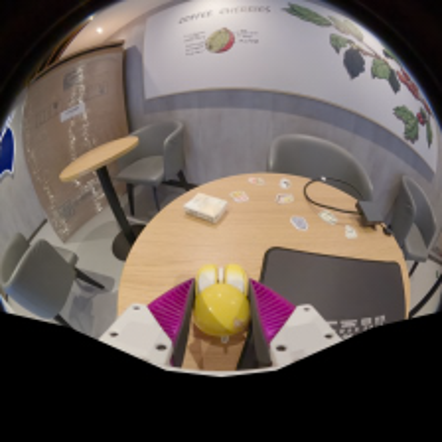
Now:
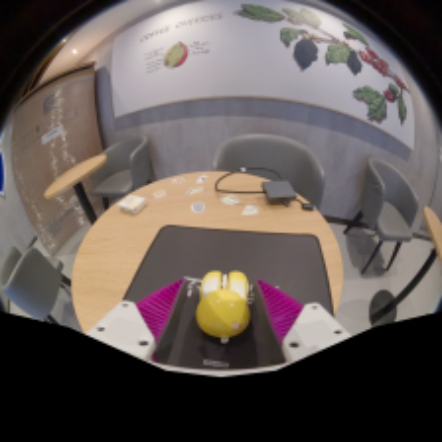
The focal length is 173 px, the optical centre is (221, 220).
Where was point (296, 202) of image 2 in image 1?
[379, 225]
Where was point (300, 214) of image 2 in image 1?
[384, 239]
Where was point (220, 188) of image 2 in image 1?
[313, 200]
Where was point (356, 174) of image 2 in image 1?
[389, 189]
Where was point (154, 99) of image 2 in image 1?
[193, 84]
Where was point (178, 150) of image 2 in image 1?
[216, 141]
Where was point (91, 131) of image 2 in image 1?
[117, 112]
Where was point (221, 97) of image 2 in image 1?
[270, 91]
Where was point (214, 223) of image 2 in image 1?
[325, 248]
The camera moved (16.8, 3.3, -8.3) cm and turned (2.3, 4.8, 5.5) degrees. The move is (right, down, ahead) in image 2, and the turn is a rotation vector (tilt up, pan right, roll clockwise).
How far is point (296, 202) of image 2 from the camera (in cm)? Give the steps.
In image 1: (379, 225)
Lens distortion: too large to triangulate
Depth ≈ 38.5 cm
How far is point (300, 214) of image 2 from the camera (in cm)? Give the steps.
In image 1: (384, 239)
Lens distortion: too large to triangulate
Depth ≈ 35.0 cm
